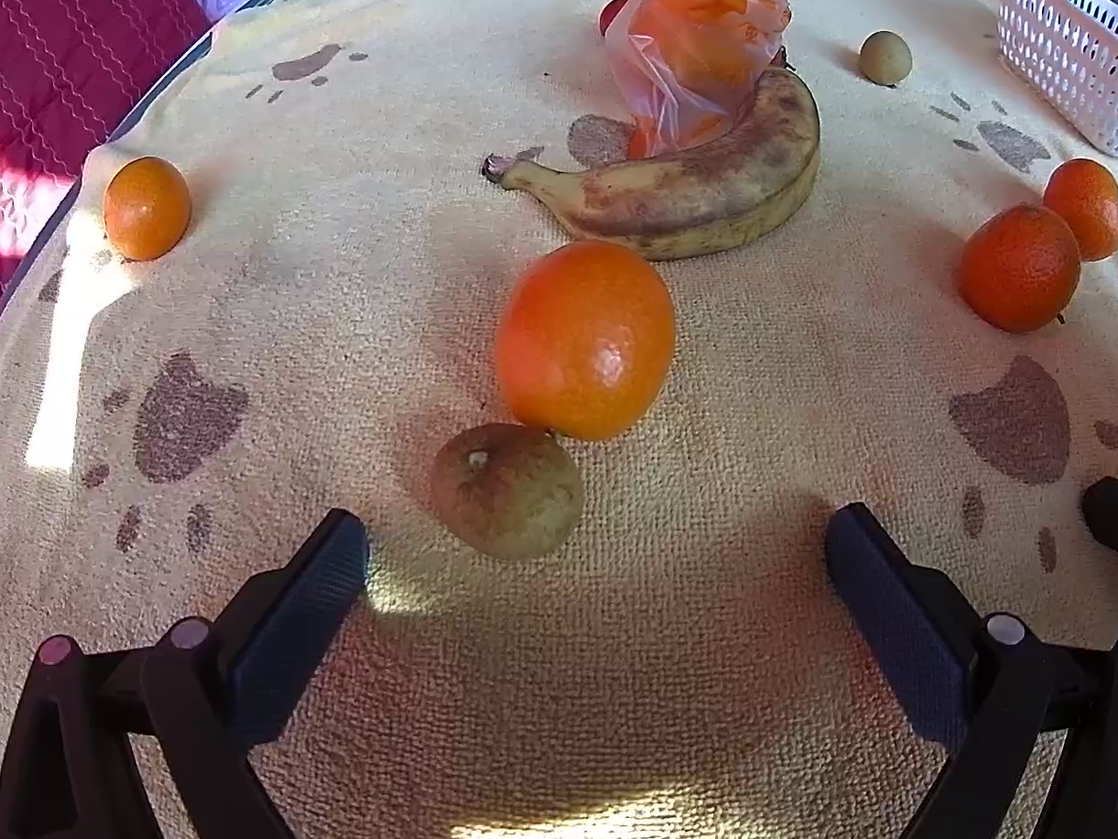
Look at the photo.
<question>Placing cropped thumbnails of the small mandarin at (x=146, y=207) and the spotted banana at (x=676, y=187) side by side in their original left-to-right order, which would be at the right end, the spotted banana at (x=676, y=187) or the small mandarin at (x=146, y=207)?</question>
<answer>the spotted banana</answer>
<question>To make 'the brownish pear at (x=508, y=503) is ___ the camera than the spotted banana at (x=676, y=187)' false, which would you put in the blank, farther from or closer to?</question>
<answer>farther from</answer>
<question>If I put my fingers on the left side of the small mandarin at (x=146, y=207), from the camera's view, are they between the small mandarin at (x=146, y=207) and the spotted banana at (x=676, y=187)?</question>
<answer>no</answer>
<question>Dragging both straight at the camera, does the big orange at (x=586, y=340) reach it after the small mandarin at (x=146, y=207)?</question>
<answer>no</answer>
